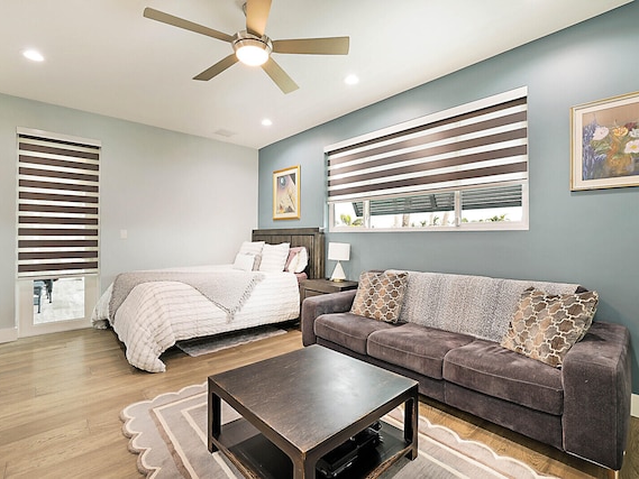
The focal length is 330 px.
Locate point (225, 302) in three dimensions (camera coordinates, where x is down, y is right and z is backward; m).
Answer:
(0.69, -1.04, -3.64)

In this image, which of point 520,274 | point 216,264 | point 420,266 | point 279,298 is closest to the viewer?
point 520,274

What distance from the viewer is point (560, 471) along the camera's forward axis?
1735 millimetres

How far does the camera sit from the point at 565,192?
260 centimetres

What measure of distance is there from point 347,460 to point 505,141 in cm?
280

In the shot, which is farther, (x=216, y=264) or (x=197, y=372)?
(x=216, y=264)

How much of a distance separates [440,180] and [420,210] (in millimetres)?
424

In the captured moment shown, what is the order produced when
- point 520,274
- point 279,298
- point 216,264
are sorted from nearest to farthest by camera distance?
point 520,274
point 279,298
point 216,264

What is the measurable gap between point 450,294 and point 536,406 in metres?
1.19

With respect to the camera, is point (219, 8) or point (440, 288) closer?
point (219, 8)

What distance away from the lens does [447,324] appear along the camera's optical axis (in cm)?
289

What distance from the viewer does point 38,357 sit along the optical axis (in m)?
3.28

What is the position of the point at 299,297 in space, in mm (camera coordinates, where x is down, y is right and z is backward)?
(772, -268, -4380)

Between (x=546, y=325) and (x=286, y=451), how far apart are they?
1774 millimetres

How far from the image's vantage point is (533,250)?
276 centimetres

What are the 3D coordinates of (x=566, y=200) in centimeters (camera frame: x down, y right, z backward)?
(-31, 192, -260)

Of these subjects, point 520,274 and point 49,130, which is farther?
point 49,130

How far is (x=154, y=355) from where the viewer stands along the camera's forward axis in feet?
9.78

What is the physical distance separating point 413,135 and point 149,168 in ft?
12.1

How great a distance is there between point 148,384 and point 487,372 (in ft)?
8.41

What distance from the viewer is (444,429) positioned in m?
2.11

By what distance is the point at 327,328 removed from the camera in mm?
3101

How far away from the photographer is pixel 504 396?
1.96 meters
